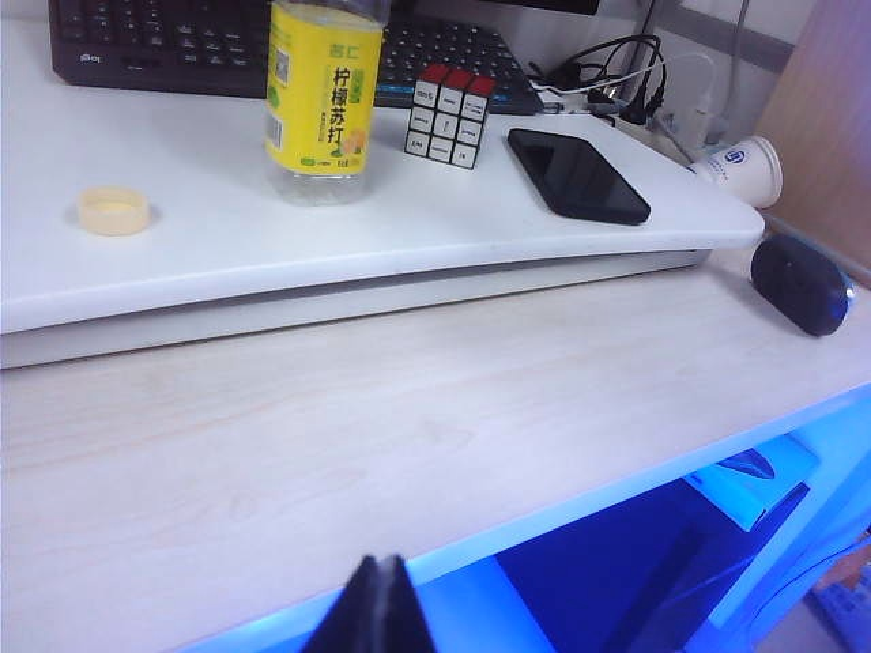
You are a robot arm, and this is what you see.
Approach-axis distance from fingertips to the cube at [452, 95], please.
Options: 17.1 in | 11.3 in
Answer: 17.1 in
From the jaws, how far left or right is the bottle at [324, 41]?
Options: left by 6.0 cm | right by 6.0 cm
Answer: left by 6.0 cm
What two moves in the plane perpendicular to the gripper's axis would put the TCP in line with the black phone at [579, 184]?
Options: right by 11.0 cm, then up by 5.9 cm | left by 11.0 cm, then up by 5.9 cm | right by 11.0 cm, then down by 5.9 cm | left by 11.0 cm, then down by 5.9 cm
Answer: right by 11.0 cm, then down by 5.9 cm
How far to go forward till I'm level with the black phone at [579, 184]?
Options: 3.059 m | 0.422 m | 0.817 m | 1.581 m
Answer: 0.422 m
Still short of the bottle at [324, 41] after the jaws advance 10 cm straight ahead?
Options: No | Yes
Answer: Yes
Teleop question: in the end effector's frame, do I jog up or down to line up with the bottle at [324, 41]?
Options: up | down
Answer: up
